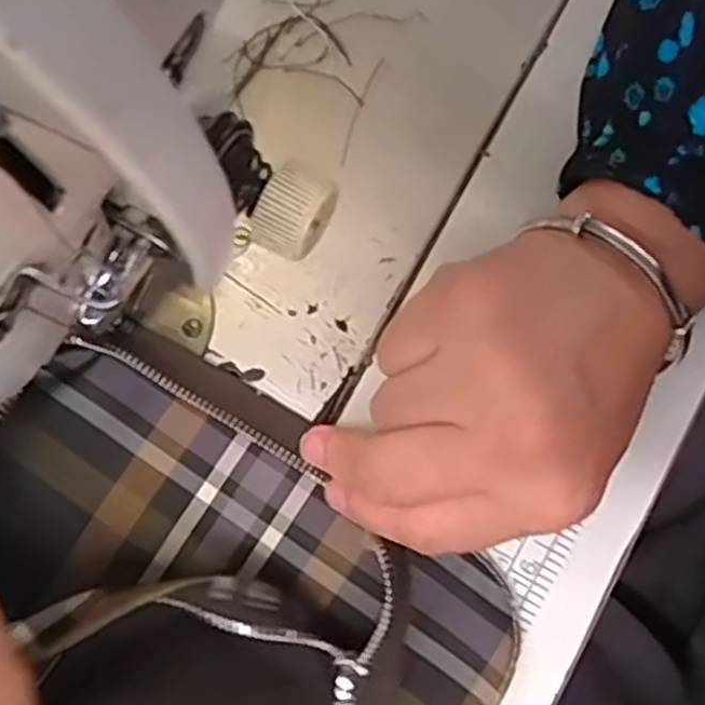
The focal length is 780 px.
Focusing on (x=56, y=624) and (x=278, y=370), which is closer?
(x=56, y=624)

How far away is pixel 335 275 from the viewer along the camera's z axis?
293mm

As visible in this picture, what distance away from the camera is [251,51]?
30.7 centimetres

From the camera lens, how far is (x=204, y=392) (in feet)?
0.931

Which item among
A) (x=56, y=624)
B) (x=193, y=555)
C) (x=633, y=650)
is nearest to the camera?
(x=56, y=624)

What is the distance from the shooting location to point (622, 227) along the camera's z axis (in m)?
0.236

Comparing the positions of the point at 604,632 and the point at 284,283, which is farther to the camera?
the point at 604,632

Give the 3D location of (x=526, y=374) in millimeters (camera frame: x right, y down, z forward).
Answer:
(46, 6, 208)

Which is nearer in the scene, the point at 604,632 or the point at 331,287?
the point at 331,287

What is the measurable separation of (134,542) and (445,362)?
5.28 inches

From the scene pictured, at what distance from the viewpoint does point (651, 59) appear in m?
0.243

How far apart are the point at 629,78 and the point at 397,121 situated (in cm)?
9.0

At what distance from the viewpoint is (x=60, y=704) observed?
0.255 m

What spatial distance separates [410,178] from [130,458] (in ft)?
0.487

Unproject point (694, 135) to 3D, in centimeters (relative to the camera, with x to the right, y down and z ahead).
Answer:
(10.0, -6.4, 23.2)

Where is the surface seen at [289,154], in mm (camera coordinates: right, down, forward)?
(-24, -76, 300)

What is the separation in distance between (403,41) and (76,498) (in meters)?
0.214

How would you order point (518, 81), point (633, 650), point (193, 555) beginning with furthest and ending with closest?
point (633, 650), point (518, 81), point (193, 555)

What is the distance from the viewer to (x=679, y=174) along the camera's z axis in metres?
0.234

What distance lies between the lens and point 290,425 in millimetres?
284

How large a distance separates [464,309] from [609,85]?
9.9cm

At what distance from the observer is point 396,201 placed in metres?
0.300

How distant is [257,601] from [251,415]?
0.214 feet
